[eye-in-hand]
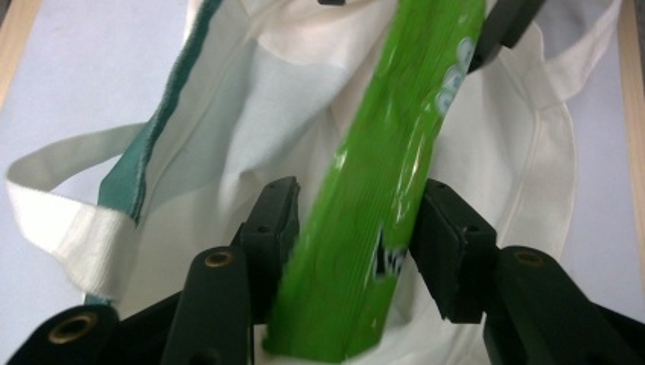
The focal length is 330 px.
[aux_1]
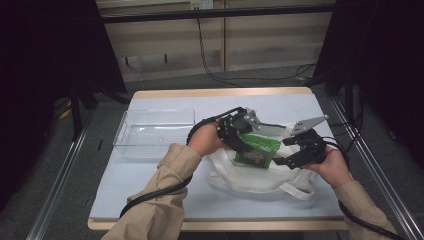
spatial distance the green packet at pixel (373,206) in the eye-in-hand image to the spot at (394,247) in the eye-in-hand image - 13mm.
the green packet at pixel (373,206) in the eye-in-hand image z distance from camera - 82mm.
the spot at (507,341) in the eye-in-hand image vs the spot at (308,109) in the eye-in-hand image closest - The spot at (507,341) in the eye-in-hand image.
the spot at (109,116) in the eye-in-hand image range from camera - 277mm.
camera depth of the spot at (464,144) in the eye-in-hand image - 214mm.
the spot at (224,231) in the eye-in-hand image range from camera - 166mm.
